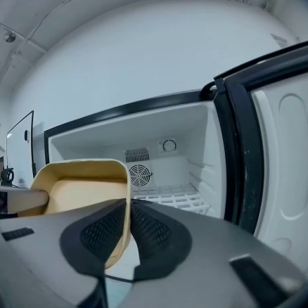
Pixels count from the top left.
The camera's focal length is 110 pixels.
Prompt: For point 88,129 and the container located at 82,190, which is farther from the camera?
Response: point 88,129

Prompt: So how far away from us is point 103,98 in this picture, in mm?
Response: 666 millimeters

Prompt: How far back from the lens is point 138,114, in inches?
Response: 6.9 inches

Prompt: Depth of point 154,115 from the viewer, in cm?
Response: 18.1 centimeters

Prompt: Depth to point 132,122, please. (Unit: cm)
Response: 19.5 centimeters

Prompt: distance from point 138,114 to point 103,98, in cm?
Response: 69.3 centimeters

